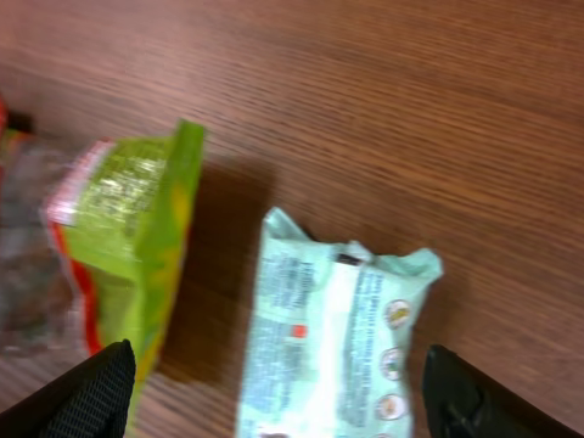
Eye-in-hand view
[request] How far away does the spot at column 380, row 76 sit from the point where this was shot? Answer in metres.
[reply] 0.194
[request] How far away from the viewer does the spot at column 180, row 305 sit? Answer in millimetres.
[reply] 209
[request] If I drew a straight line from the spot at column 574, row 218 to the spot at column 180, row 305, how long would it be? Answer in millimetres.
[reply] 190
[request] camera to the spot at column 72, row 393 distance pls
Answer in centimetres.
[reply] 6.7
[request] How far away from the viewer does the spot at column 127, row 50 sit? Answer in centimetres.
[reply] 22.9
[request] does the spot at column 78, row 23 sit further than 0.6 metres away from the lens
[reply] no
